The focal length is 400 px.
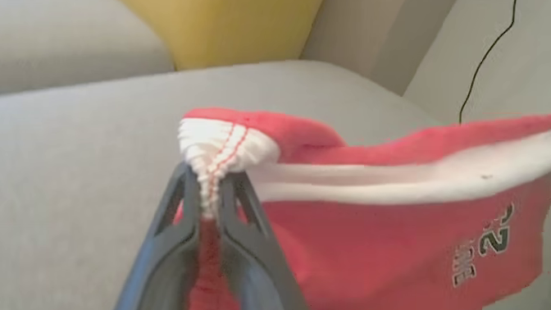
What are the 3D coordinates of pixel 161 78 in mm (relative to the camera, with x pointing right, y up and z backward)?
(-150, 101, -510)

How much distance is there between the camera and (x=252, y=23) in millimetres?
775

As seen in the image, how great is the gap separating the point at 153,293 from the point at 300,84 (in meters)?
0.590

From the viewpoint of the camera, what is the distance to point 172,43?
0.782 meters

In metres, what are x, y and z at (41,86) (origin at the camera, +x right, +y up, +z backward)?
(-0.348, 0.102, -0.548)

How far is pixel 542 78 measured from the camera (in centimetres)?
88.8

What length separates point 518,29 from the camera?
0.890m

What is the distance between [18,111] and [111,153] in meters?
0.114

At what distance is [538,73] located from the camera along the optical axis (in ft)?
2.916

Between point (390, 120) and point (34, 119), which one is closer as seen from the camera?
point (34, 119)

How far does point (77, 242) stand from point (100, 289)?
0.041m

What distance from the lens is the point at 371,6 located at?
850 millimetres

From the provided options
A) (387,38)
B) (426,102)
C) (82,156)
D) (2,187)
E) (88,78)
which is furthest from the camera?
(426,102)

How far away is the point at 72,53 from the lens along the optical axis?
581mm

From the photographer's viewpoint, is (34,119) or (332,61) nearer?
(34,119)

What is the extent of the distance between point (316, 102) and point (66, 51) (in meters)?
0.390

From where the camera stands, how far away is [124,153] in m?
0.355

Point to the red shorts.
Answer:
[403,251]
